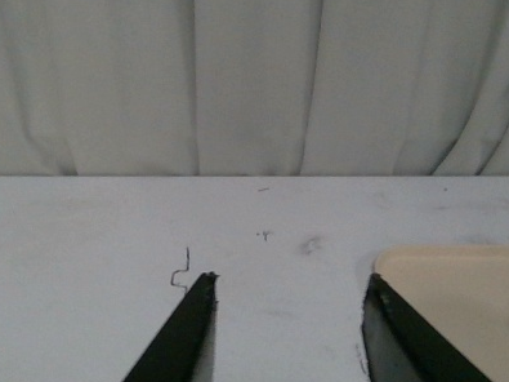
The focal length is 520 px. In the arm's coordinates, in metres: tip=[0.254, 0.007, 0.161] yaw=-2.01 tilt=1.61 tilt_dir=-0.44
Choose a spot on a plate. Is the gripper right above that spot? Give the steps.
Plate: pixel (465, 284)
Spot straight below the gripper: below the image
Offset right in the image ≈ 0.207 m
Offset up in the image ≈ 0.276 m
Image right, in the arm's axes = (cos(yaw), sin(yaw)) = (cos(-2.01), sin(-2.01)) = (-0.425, -0.905)
Image up, in the arm's axes = (-sin(yaw), cos(yaw)) = (0.905, -0.425)
Move = offset right · image right + offset up · image up = 0.207 · (-0.425, -0.905) + 0.276 · (0.905, -0.425) = (0.162, -0.305) m
New position = tip + move = (0.254, 0.007) + (0.162, -0.305) = (0.416, -0.298) m
Distance to move = √(0.162² + (-0.305)²) = 0.345 m
Lined up (within 0.02 m)? 0.345 ≥ 0.02, so no
